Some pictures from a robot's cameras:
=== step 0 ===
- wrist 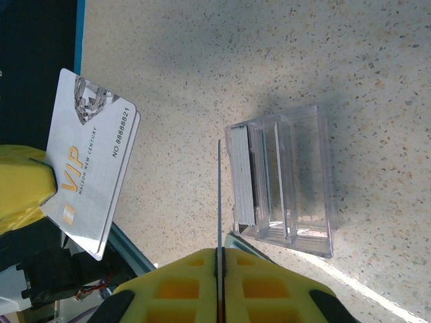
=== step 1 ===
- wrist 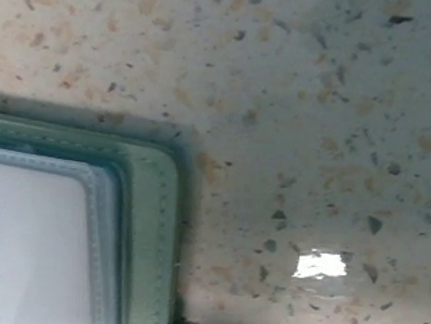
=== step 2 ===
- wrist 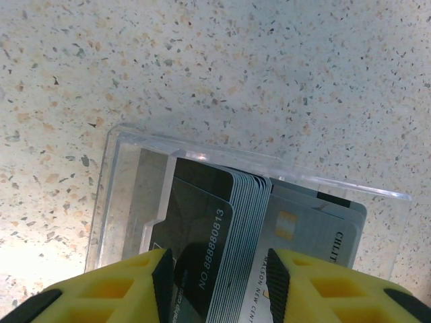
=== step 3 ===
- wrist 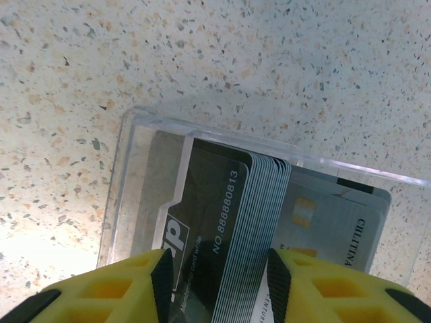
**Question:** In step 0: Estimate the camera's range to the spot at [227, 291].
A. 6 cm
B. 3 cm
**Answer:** A

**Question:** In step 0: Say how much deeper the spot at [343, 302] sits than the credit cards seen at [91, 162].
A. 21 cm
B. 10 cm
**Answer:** B

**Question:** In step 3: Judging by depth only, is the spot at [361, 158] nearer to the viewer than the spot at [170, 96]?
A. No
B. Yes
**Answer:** A

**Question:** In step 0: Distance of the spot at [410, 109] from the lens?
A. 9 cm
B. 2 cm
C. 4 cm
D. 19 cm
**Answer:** D

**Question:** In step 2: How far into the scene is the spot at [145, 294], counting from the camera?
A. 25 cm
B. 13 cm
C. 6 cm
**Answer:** C

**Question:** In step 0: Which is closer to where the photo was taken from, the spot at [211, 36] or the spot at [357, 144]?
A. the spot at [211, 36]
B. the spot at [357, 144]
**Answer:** B

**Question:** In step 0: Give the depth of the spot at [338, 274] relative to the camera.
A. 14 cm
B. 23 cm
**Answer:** B

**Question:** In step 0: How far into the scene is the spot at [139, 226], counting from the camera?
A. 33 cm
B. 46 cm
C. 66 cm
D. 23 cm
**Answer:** B

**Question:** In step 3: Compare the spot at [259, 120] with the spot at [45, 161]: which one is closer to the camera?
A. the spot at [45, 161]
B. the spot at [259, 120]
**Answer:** A

